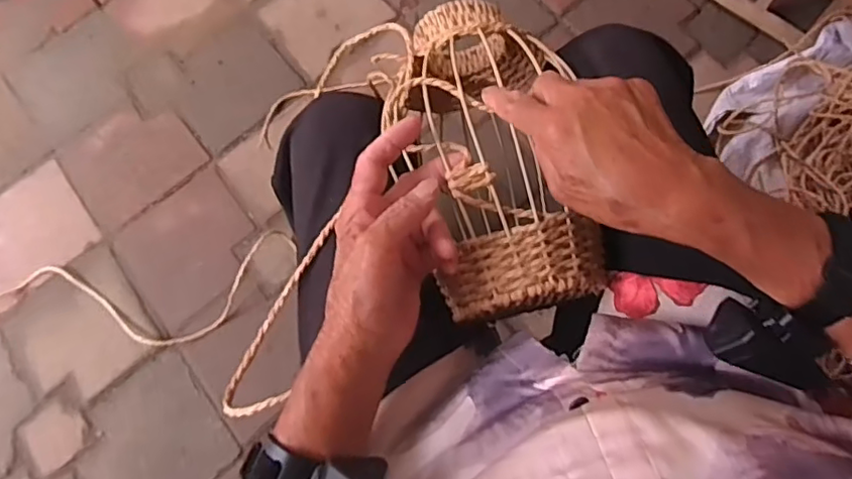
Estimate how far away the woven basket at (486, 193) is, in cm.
46.8
